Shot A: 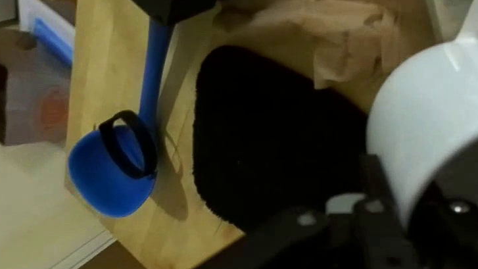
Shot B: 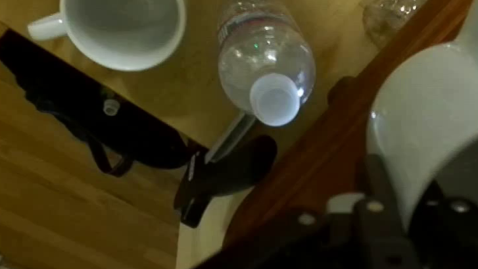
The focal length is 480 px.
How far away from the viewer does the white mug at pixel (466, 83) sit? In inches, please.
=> 5.5
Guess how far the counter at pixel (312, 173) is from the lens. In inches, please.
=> 13.9
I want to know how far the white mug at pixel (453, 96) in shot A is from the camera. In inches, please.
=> 5.5
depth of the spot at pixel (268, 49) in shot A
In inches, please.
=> 12.1
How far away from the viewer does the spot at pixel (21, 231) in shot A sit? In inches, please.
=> 75.8
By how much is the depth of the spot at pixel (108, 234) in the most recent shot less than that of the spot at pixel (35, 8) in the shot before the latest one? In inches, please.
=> 20.8
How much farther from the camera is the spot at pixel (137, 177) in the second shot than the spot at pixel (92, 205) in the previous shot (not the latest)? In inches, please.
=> 41.6
